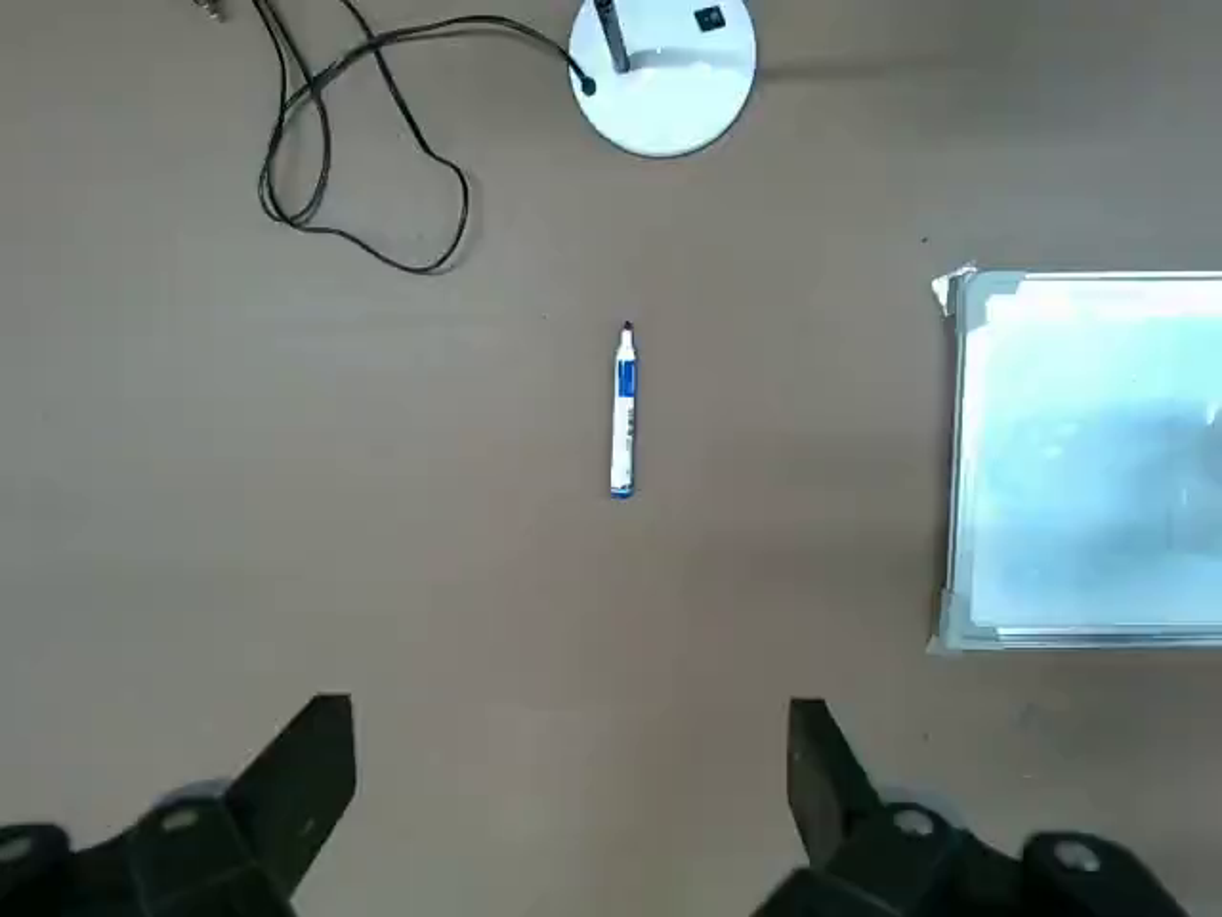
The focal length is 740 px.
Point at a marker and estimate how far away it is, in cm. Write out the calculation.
Position in the image: (625, 354)
Endpoints: (621, 497), (627, 322)
Apparent size = √((627 - 621)² + (497 - 322)²) = 175 px
True size ≈ 13.8 cm
Depth = focal length × true size / apparent size = 740 × 13.8 / 175 = 58.4 cm
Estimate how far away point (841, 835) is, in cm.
10.4
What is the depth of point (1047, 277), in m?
0.556
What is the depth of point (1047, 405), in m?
0.571
